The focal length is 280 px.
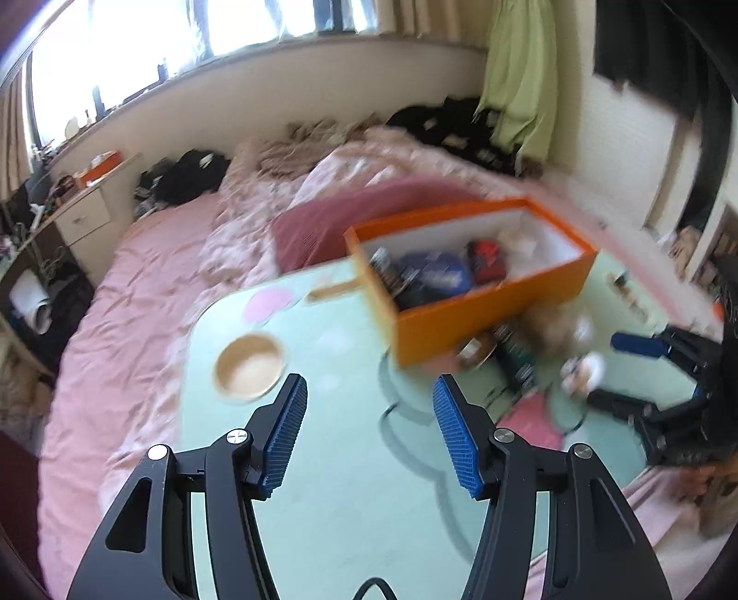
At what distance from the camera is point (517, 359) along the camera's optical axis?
0.641ft

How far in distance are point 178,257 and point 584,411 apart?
953 mm

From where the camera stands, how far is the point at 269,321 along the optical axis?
0.950ft

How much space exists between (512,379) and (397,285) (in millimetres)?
120

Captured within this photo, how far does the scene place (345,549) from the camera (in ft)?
0.455

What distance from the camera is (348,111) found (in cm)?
112.5

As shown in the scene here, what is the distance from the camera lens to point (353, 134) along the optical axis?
1.074m

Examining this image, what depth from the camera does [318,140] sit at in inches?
41.08

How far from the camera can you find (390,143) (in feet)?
3.250

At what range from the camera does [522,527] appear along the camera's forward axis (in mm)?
39

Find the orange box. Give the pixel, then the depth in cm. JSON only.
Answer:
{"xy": [489, 319], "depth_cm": 21.7}

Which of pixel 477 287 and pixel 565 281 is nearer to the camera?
pixel 565 281

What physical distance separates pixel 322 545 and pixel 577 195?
51.18 inches

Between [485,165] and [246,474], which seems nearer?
[246,474]

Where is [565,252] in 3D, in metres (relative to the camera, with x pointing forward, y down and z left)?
(0.267, -0.068, -0.232)

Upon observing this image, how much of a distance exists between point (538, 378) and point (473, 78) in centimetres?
161.1

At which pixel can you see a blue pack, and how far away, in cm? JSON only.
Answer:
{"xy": [436, 273], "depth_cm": 27.9}

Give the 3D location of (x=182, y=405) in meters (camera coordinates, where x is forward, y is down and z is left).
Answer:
(0.224, 0.093, 0.180)

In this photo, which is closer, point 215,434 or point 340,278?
point 215,434
